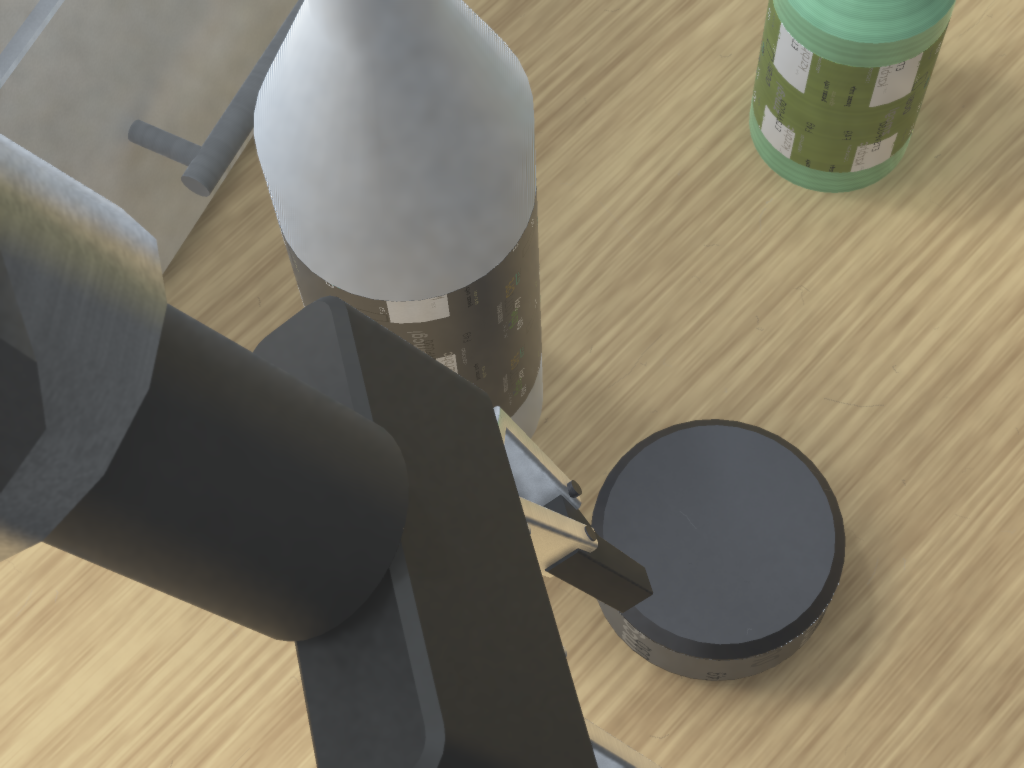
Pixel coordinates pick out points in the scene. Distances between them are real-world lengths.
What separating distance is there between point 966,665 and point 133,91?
341 mm

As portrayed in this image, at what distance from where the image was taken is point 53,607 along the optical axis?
0.61 m

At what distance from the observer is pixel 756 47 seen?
69.5 cm

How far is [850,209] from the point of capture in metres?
0.66

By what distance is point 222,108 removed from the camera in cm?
64.1

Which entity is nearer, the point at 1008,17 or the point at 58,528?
the point at 58,528

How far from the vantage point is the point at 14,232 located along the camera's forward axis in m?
0.26

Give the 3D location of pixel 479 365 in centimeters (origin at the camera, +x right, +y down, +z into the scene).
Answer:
(-1.0, -0.6, 53.5)

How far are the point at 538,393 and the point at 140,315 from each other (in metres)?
0.34

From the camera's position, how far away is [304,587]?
32.9 centimetres

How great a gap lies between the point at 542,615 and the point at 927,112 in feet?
1.22

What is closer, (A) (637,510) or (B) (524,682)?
(B) (524,682)

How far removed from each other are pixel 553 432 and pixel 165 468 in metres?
0.34

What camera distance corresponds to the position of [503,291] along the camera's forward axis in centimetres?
50.4

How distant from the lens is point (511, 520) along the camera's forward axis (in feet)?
1.30

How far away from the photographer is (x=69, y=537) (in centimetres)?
30.2

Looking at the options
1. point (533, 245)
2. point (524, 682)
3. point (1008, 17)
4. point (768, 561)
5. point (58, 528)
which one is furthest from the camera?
point (1008, 17)

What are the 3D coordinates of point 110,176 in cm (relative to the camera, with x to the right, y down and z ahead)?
(-13.5, -7.0, 58.2)

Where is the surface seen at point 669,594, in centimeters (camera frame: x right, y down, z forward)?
(5.2, 6.9, 56.5)

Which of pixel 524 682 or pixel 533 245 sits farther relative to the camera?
pixel 533 245

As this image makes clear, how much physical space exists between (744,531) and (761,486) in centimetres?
1.7

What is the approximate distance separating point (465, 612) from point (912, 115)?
356 millimetres

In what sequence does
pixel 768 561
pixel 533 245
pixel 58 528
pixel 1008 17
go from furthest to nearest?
pixel 1008 17
pixel 768 561
pixel 533 245
pixel 58 528
